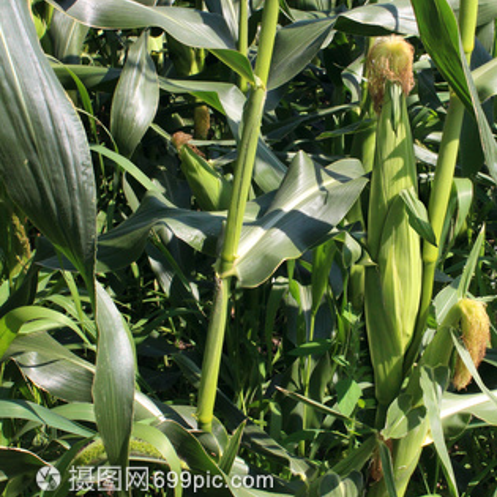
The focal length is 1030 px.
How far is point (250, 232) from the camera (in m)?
0.877
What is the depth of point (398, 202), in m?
0.860
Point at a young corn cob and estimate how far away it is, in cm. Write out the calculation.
Pixel: (390, 221)
Edges: (384, 414), (393, 38)
Span in the image = √((393 - 384)² + (414 - 38)²) = 376 px
Actual span ≈ 31.7 cm
Distance from the camera = focal length · actual span / span in the image = 1030 · 31.7 / 376 = 86.8 cm
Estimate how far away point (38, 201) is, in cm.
60.2
